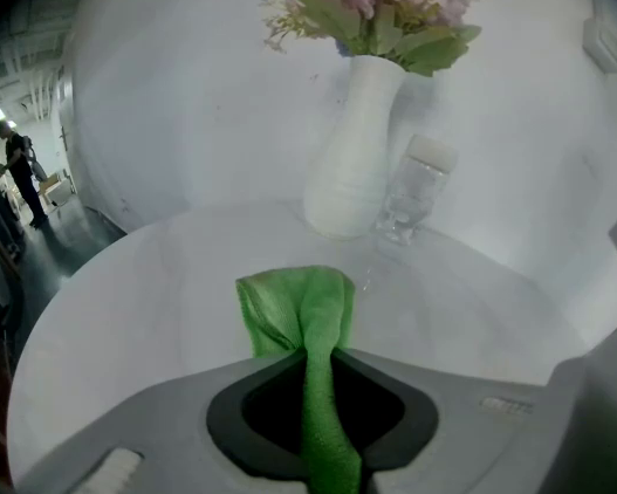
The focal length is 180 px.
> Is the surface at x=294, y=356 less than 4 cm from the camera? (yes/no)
No.
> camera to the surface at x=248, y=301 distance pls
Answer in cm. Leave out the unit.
11.7
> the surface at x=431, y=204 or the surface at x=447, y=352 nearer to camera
surface at x=447, y=352
